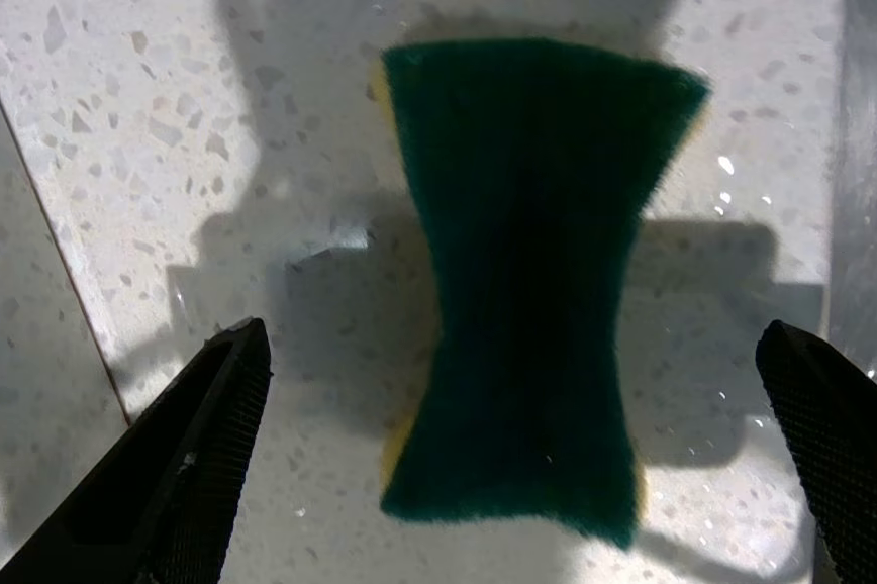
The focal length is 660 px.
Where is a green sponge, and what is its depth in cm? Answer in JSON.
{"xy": [543, 122], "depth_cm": 12.6}
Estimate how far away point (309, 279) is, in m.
0.161
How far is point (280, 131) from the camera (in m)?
0.147
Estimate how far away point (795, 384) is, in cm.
11.5
